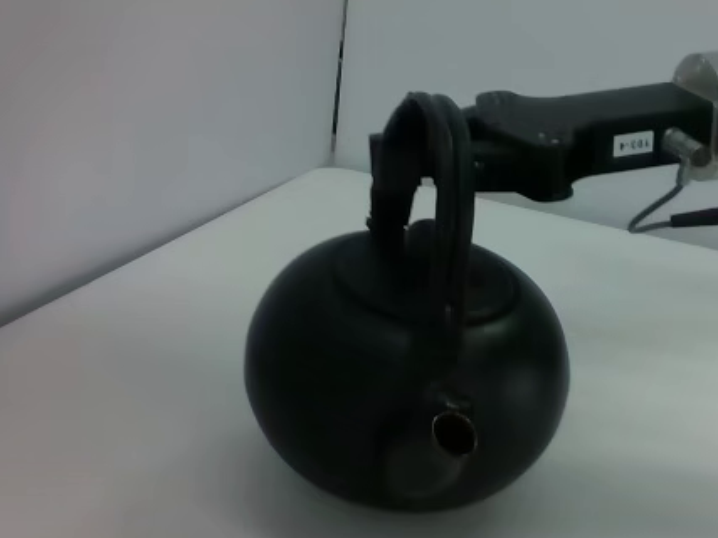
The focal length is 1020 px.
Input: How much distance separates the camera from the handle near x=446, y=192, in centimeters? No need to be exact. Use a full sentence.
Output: The distance between the lens and the handle near x=446, y=192 is 36 centimeters.
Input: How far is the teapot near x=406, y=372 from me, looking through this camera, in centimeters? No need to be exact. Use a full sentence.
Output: From the lens, the teapot near x=406, y=372 is about 37 centimeters away.
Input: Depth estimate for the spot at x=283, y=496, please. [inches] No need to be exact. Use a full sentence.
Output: The spot at x=283, y=496 lies at roughly 17 inches from the camera.
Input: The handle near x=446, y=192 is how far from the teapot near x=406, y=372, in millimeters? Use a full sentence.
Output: The distance from the teapot near x=406, y=372 to the handle near x=446, y=192 is 67 millimeters.
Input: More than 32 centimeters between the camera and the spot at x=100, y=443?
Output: yes
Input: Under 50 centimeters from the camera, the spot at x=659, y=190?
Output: no
